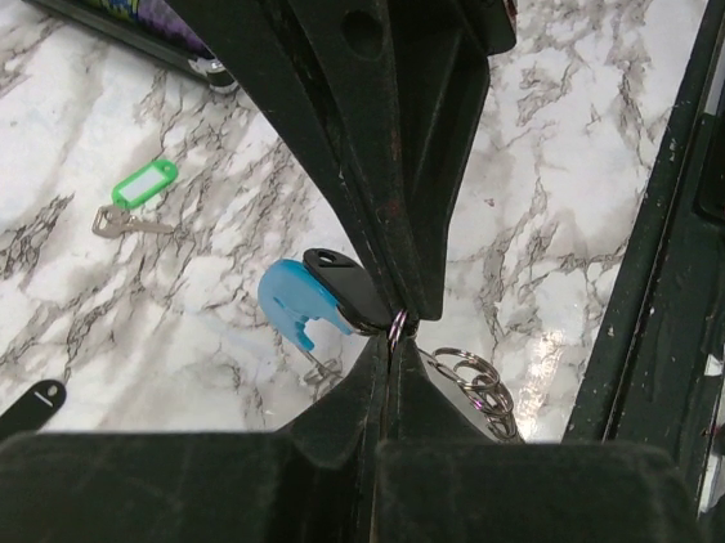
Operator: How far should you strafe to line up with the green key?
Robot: 18.0 cm to the left
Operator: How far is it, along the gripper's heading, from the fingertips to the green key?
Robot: approximately 21.5 cm
